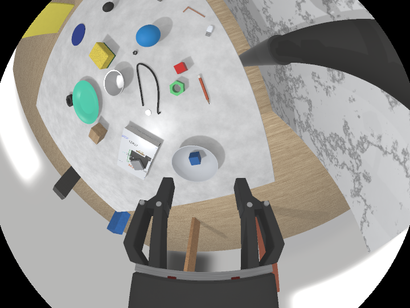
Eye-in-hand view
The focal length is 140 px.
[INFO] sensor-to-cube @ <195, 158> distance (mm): 447
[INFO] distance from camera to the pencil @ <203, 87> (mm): 341
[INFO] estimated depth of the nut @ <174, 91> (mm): 348
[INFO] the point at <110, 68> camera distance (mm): 308
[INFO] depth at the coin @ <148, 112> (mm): 399
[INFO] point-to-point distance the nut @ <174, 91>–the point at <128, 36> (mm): 249
